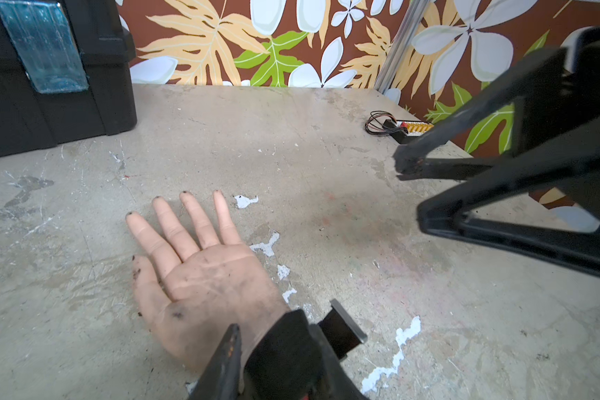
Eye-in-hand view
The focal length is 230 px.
- the black toolbox at column 0, row 118 alignment move from the gripper's centerline: left by 280 mm, then up by 55 mm
- the black toolbox at column 0, row 118 forward distance from tips along the gripper's pointing direction: 188 mm
